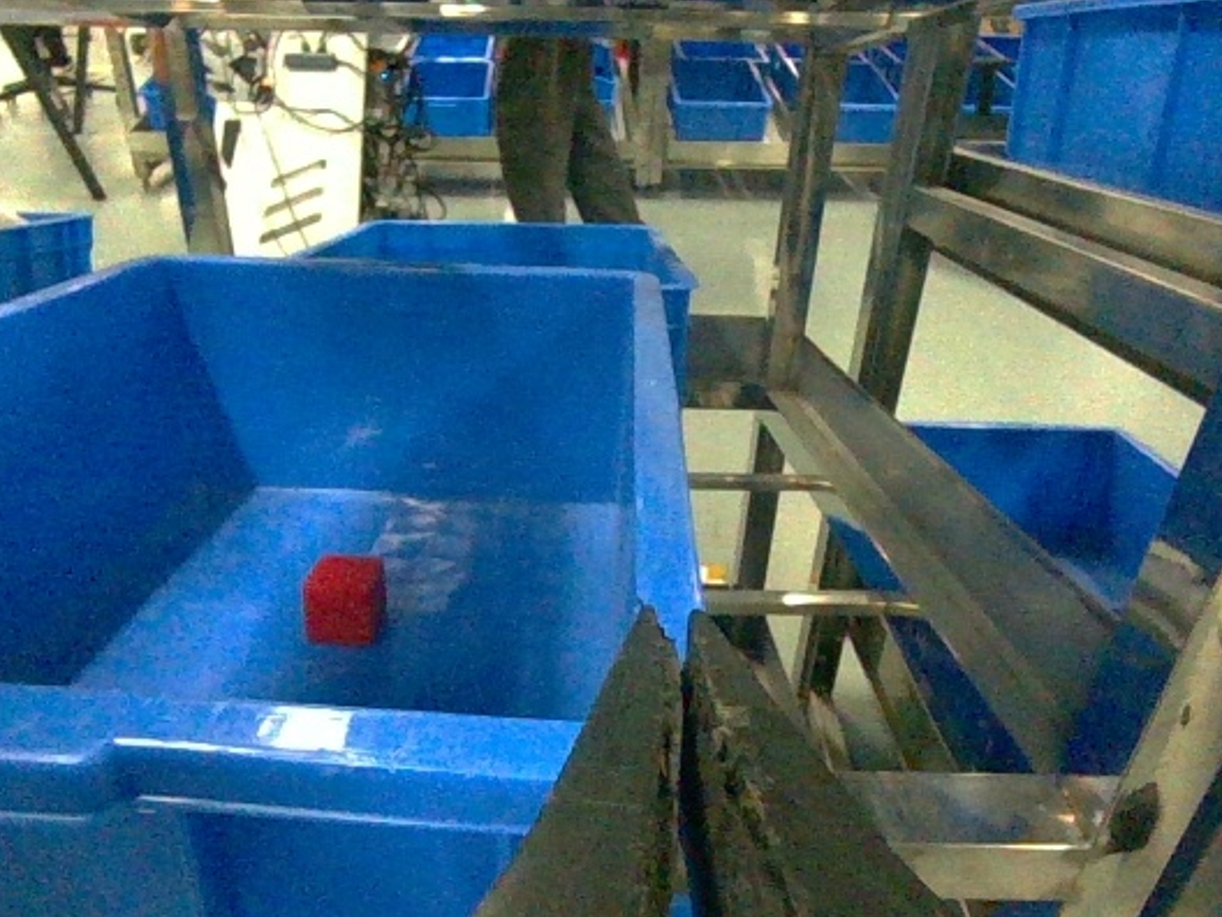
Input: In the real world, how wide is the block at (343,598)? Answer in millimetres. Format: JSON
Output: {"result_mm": 42}
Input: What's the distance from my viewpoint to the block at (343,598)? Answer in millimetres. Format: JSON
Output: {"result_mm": 489}
